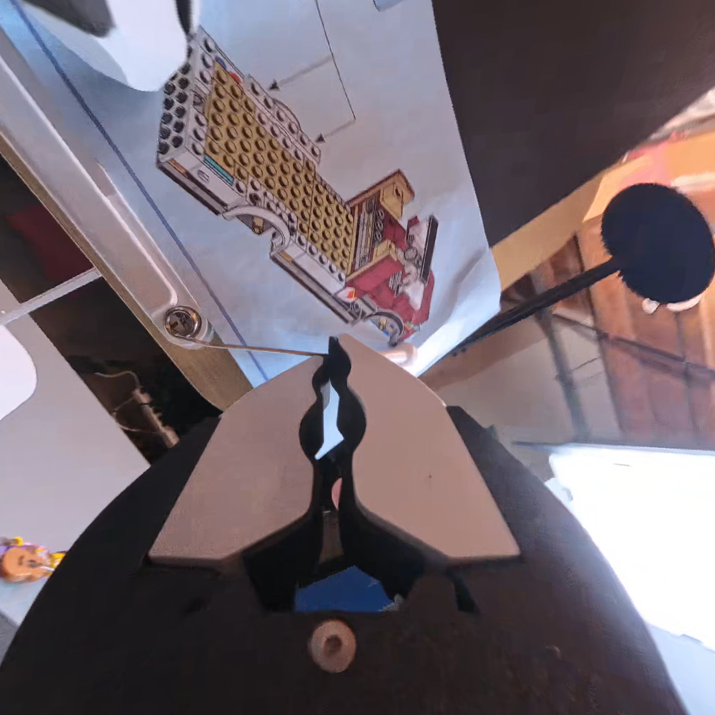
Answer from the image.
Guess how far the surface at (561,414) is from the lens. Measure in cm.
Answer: 499.7 centimetres.
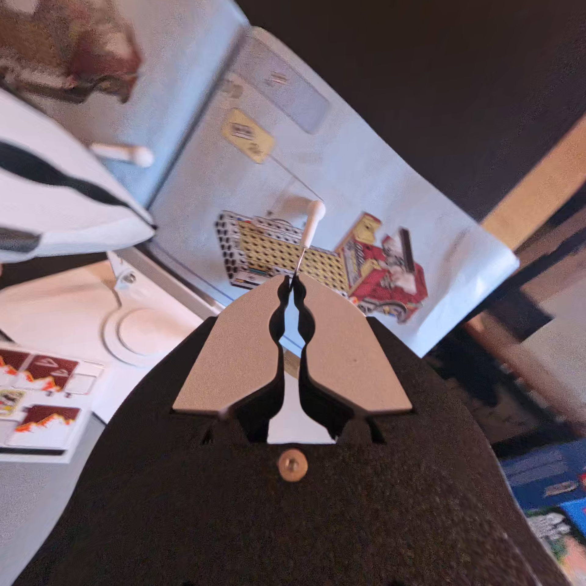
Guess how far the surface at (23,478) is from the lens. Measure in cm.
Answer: 16.8 centimetres.
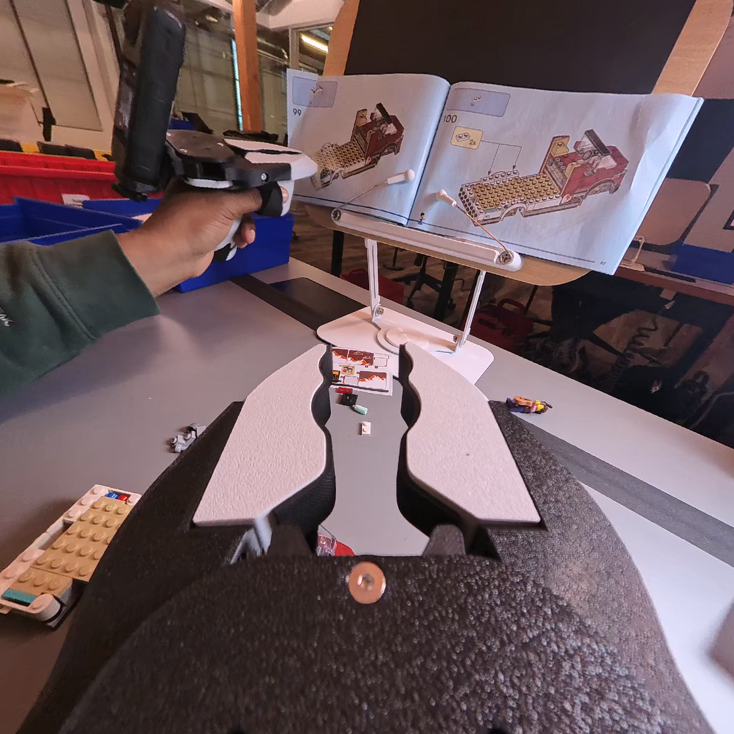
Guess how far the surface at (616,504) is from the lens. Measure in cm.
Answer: 26.4 centimetres.
